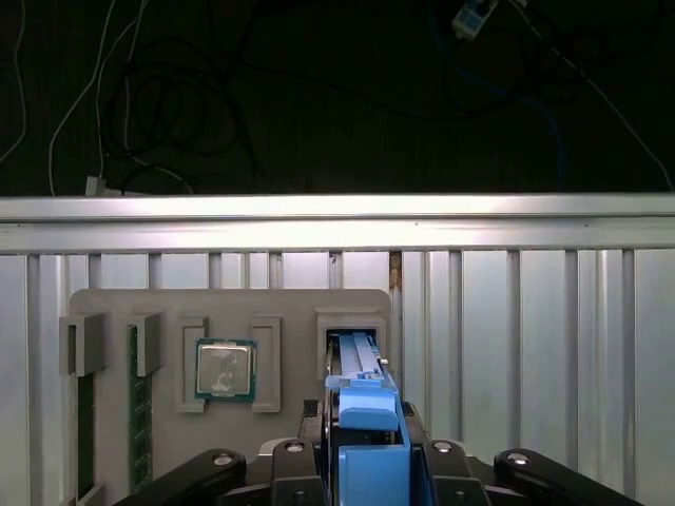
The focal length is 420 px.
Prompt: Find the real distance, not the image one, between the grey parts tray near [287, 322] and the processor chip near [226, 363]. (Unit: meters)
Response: The distance is about 0.045 meters.

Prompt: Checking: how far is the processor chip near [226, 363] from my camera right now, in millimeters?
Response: Estimated at 255 millimeters.

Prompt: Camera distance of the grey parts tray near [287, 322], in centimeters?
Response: The grey parts tray near [287, 322] sits about 26.7 centimeters away.

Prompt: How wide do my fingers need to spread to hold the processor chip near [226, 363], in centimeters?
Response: It measures about 3.5 centimeters.

